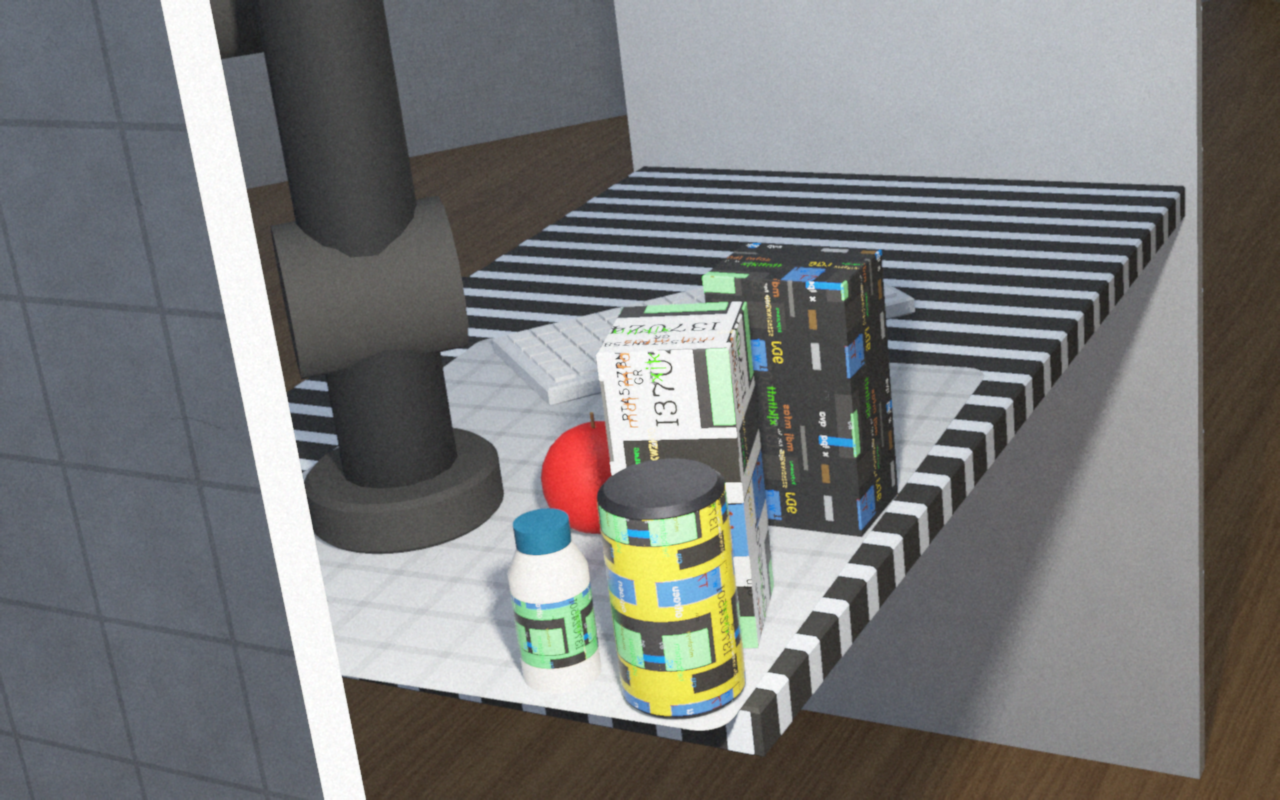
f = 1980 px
Given 300cm, is the box located at (817, 380) nearer the camera than that? Reply YES or NO.
YES
Is the surface at (896, 499) farther from the camera than the surface at (528, 582), or is it the other way around?
The surface at (896, 499)
How far off is the can located at (672, 587) from whoever took this picture? A rough figure will do.
Roughly 99cm
Work out whether the surface at (550, 115) or the bottle located at (552, 604) is the more distant one.
The surface at (550, 115)
I want to know how far the surface at (18, 243) is from the camera. A rough figure will do.
Roughly 64cm
So how far away from us is the surface at (578, 92) in this picture? A rough figure will do.
Roughly 464cm
